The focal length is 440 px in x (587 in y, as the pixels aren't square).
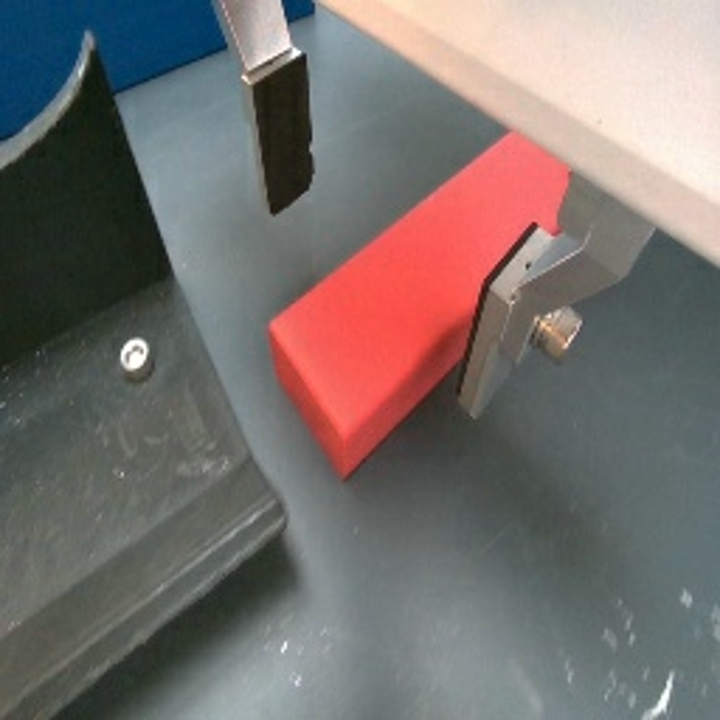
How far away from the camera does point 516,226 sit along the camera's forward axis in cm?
16.2

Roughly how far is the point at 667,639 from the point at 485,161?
13.8 centimetres

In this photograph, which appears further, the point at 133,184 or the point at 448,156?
the point at 448,156

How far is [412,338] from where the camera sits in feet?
0.459

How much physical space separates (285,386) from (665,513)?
0.132m

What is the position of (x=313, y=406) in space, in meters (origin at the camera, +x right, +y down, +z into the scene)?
(-0.012, 0.011, 0.136)

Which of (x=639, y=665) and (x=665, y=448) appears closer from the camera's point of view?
(x=639, y=665)

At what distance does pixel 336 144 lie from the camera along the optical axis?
0.220 meters

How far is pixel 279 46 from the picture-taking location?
136 millimetres

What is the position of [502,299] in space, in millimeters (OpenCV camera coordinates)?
(38, -12, 112)

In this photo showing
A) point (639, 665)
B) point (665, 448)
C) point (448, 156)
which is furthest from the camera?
point (448, 156)

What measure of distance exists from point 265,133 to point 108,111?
0.046 m

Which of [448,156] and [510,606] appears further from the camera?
[448,156]

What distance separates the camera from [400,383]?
5.30 inches

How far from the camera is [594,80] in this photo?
0.060 m

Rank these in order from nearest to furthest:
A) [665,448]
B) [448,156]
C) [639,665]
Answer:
[639,665] → [665,448] → [448,156]

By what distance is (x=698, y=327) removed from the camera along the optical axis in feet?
0.579

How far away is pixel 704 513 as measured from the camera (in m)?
0.145

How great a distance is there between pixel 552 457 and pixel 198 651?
123mm

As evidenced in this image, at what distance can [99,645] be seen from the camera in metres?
0.092

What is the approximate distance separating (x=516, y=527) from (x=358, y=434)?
0.188 ft

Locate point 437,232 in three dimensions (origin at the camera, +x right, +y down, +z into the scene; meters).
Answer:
(0.031, -0.035, 0.160)

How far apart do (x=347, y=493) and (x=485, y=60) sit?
0.345ft
